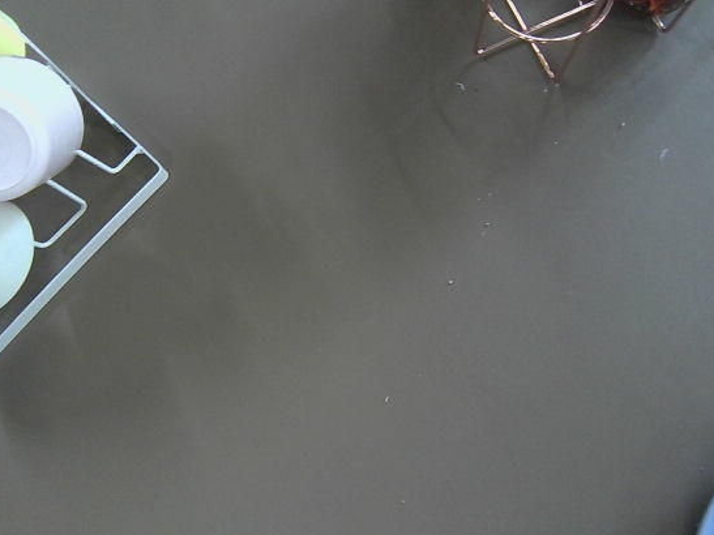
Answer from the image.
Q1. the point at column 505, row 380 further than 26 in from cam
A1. no

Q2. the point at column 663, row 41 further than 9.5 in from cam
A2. yes

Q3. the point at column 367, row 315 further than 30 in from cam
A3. no

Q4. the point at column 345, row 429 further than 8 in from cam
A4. yes

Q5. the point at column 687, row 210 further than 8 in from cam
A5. yes

